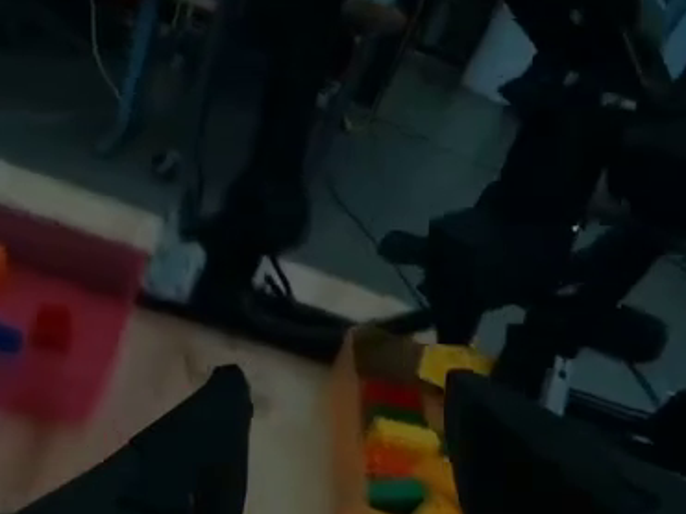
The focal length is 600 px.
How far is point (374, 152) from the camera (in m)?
3.950
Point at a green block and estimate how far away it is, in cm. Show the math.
Position in the image: (396, 496)
Endpoints: (368, 497), (426, 497)
Size in the image = 426 − 368 = 58 px
Real size ≈ 5.1 cm
Distance from the camera = focal length × real size / size in the image = 600 × 5.1 / 58 = 52.8 cm
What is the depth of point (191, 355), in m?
0.585
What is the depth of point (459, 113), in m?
4.637
